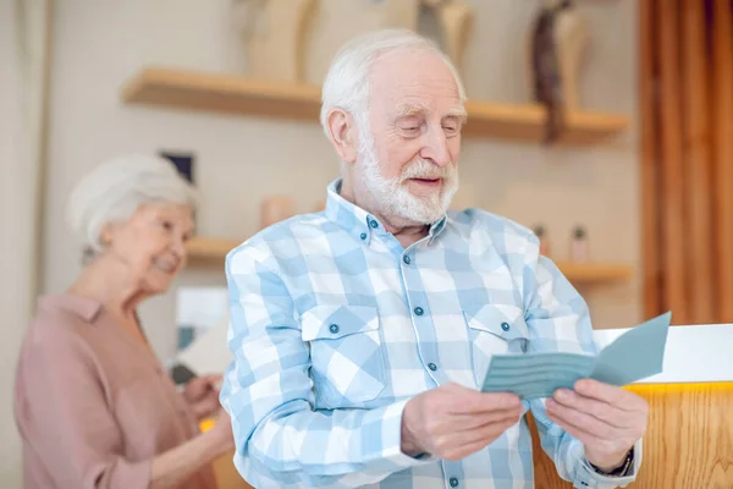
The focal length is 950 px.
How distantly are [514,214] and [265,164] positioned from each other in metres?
1.01

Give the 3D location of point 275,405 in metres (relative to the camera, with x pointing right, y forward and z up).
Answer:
(-0.12, 1.20, -0.20)

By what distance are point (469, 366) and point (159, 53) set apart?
7.23ft

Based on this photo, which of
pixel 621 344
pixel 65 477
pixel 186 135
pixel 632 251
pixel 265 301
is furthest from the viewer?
pixel 632 251

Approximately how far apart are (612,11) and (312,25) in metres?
1.32

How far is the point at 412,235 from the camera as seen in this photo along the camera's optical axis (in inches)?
57.9

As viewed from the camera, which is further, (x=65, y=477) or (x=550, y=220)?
(x=550, y=220)

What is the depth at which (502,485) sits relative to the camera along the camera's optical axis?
130 centimetres

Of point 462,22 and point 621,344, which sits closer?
point 621,344

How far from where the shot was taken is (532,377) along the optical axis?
1.06 metres

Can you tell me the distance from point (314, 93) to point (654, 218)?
155 cm

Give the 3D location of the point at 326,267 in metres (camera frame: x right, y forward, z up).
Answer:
(-0.06, 1.36, -0.03)

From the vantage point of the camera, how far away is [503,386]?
106 centimetres

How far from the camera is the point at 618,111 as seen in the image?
386 centimetres

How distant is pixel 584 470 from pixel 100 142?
88.4 inches

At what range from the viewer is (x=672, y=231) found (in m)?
3.66

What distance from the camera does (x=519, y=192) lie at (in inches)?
145

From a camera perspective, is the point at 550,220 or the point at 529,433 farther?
the point at 550,220

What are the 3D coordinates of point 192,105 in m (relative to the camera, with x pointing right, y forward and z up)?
(-0.58, 3.16, 0.46)

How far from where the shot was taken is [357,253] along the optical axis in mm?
1389

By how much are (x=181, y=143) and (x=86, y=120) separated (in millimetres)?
314

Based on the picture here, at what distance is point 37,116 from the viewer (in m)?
2.90

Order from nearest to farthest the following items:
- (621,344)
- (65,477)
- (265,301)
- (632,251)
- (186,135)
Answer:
(621,344) → (265,301) → (65,477) → (186,135) → (632,251)
